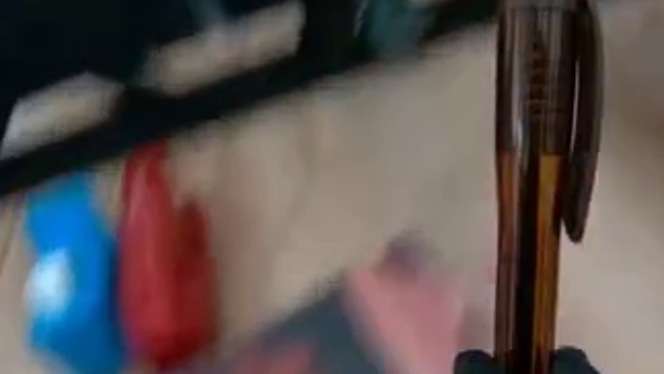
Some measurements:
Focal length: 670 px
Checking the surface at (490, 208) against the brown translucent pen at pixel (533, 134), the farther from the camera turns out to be the surface at (490, 208).
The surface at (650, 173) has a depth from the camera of 40.0 cm.
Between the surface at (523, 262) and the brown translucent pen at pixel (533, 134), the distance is 1.8 cm.
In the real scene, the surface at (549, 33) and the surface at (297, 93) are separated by 54.1 cm, point to point.
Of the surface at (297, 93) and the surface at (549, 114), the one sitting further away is the surface at (297, 93).
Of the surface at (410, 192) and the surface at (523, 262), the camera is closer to the surface at (523, 262).
